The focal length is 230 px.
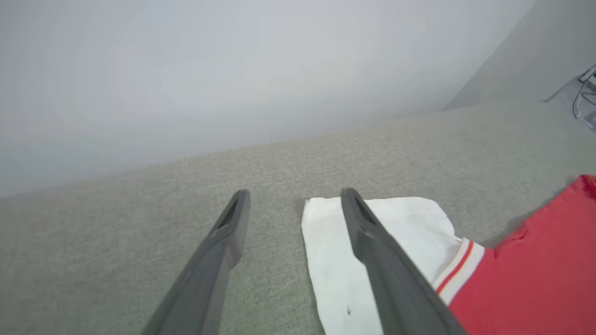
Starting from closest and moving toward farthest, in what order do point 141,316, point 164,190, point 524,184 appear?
point 141,316 → point 164,190 → point 524,184

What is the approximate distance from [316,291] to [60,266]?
0.21 meters

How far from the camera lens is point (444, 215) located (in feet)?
0.87

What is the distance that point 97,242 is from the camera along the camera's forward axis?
19.2 centimetres

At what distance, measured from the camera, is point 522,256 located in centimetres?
24.5

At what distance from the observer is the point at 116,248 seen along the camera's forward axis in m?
0.19

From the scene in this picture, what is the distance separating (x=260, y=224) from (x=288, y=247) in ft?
0.12

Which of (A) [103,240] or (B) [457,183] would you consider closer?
(A) [103,240]

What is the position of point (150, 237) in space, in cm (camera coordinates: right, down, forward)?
(-13.1, 7.0, 20.1)

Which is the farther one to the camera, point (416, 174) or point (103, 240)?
point (416, 174)

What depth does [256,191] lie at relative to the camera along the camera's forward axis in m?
0.25

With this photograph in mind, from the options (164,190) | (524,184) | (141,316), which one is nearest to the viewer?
(141,316)

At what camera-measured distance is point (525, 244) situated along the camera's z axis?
0.26m

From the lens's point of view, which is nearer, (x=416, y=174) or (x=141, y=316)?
(x=141, y=316)

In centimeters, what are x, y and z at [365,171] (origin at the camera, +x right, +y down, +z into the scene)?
(8.6, 1.5, 29.3)

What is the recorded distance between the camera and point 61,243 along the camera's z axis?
0.19 meters

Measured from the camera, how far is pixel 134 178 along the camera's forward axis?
23.8 cm

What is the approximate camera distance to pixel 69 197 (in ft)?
0.71

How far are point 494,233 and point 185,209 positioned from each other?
34.7 cm

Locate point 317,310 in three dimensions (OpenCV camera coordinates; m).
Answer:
(0.016, 0.123, 0.184)

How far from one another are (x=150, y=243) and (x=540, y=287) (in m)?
0.39

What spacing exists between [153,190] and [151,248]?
61mm

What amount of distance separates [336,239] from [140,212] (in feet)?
0.62
